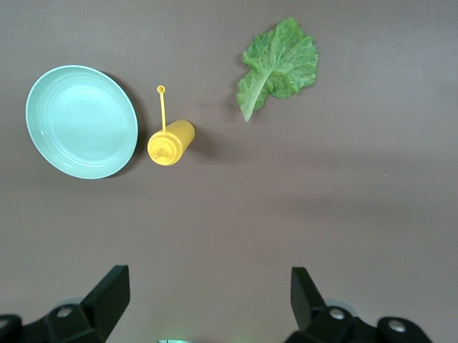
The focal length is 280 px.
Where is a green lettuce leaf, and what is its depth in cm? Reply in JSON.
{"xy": [282, 55], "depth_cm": 44.6}
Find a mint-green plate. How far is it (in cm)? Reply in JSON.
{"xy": [81, 119], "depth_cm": 50.0}
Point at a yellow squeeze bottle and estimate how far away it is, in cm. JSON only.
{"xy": [167, 144], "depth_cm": 36.1}
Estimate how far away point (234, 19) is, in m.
0.449
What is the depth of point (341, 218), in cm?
54.5
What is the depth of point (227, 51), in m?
0.464
